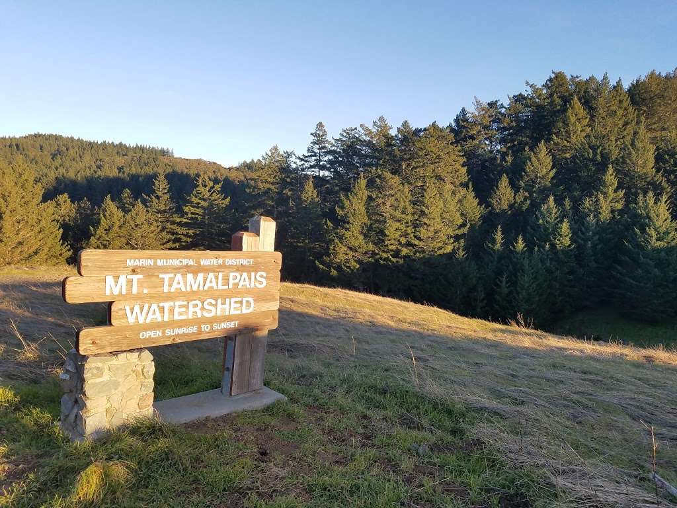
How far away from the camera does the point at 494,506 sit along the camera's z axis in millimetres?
3141

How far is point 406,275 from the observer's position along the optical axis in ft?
119

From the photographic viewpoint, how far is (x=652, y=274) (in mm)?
28797

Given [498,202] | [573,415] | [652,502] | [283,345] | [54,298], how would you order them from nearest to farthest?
[652,502], [573,415], [283,345], [54,298], [498,202]

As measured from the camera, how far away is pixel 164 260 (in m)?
4.07

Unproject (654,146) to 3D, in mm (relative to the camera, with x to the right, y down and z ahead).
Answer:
(30905, -10495, 41000)

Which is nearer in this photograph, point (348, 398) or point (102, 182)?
point (348, 398)

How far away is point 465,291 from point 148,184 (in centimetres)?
5858

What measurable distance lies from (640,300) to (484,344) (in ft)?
83.7

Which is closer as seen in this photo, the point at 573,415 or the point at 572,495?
the point at 572,495

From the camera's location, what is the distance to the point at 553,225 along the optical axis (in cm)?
3375

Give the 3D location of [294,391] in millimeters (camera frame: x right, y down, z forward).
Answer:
(-555, 1731, 5297)

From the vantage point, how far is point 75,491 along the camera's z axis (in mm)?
2873

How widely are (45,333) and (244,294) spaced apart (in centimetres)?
411

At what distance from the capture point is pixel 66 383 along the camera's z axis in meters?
3.71

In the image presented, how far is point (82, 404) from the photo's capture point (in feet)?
11.7

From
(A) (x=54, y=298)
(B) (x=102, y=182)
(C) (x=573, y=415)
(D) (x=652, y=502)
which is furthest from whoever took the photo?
(B) (x=102, y=182)

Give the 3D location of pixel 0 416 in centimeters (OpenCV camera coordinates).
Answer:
(-320, 154, 397)

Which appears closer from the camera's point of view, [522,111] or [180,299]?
[180,299]

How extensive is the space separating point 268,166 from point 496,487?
148 feet

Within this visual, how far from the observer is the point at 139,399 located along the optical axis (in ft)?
12.8

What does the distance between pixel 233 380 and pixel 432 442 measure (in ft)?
7.55

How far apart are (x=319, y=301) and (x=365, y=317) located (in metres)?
2.47
